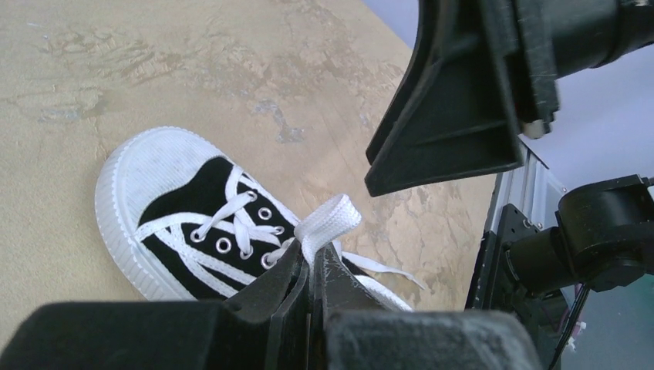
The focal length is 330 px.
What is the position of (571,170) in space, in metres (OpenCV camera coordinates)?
(0.426, -0.031, 0.585)

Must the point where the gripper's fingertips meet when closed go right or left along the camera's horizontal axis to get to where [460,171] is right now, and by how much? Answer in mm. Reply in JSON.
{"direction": "right", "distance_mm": 75}

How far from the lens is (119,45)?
0.27 m

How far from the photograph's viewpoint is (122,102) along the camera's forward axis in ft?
0.82

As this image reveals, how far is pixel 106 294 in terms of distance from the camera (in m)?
0.19

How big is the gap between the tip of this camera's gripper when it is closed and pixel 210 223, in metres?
0.07

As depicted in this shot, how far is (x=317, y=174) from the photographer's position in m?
0.32

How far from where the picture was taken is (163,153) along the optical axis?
204 mm

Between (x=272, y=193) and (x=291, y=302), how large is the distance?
0.689 feet

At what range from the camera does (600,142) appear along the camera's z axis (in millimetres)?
537

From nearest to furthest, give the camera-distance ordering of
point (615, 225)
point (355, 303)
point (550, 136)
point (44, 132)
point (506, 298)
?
1. point (355, 303)
2. point (44, 132)
3. point (615, 225)
4. point (506, 298)
5. point (550, 136)

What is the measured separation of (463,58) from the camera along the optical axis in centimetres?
14.7

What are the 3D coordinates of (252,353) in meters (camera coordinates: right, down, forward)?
(-0.011, 0.024, 0.047)

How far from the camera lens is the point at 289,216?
212 mm

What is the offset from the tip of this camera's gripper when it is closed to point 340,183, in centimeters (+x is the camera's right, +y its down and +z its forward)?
(1.6, -2.9, 17.9)

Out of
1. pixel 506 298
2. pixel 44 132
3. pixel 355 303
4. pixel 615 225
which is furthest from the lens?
pixel 506 298

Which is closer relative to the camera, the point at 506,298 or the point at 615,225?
the point at 615,225

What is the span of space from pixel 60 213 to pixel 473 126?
0.24m

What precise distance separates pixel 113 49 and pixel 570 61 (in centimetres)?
31.7

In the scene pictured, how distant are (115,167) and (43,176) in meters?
0.06

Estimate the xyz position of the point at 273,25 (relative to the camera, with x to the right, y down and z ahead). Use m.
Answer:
(-0.070, -0.195, 0.396)

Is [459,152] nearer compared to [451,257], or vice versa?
[459,152]

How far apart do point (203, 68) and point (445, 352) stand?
332mm

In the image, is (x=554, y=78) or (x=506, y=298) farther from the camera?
(x=506, y=298)

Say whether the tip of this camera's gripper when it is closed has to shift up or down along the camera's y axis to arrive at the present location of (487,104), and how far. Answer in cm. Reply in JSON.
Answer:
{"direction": "up", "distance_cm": 6.4}

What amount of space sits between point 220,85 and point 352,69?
0.19 m

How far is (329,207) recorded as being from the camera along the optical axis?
112 millimetres
